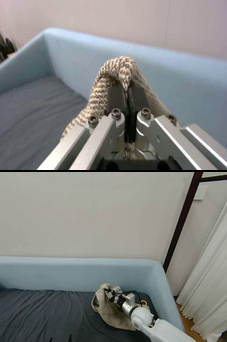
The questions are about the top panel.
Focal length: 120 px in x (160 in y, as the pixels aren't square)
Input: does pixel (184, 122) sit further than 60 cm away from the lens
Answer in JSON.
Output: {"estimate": false}
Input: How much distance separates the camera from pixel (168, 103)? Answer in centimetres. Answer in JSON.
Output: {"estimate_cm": 49.1}
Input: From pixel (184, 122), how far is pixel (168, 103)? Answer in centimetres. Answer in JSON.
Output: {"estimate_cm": 8.2}
